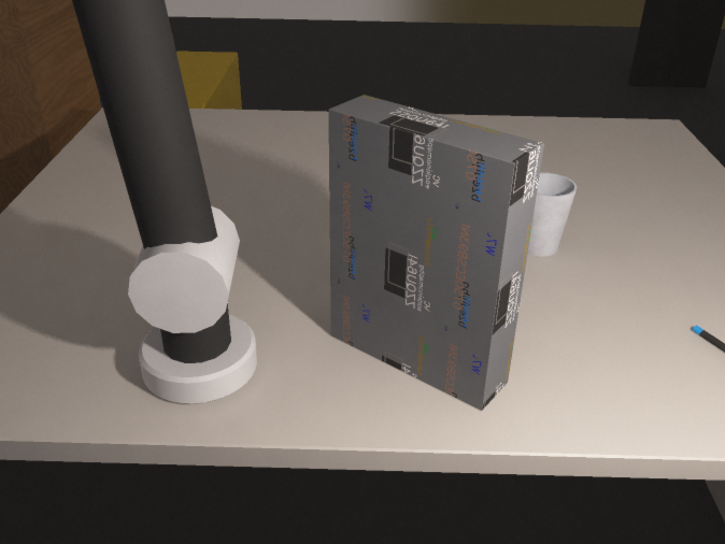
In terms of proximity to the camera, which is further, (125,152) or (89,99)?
(89,99)

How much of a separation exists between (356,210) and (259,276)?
26.2cm

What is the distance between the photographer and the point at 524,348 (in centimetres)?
83.2

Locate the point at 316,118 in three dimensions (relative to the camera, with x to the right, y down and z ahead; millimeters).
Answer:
(-90, -303, 1437)

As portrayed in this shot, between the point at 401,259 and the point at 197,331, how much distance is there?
0.694 feet

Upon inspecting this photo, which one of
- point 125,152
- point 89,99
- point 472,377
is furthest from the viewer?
point 89,99

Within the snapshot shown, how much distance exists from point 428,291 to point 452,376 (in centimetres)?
9.7

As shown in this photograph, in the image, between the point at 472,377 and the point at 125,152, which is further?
the point at 472,377

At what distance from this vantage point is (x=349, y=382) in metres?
0.780

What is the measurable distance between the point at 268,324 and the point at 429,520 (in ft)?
2.773

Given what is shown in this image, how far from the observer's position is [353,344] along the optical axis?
828 mm

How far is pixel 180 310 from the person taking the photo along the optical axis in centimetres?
69.5

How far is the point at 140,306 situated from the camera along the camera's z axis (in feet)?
2.267

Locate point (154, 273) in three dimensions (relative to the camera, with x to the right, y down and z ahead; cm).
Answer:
(-19.1, 0.1, 67.2)

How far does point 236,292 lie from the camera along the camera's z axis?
3.017 ft

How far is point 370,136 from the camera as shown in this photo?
2.233 ft

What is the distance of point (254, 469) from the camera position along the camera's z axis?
1.642 meters

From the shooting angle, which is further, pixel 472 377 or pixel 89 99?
pixel 89 99

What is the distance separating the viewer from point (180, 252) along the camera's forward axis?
26.04 inches

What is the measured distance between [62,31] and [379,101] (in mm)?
1226

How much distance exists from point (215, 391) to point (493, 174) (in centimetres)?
35.5

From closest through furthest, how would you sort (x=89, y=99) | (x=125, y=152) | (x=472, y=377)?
(x=125, y=152) → (x=472, y=377) → (x=89, y=99)

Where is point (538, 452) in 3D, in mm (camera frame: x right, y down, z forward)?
(168, 172, 699)
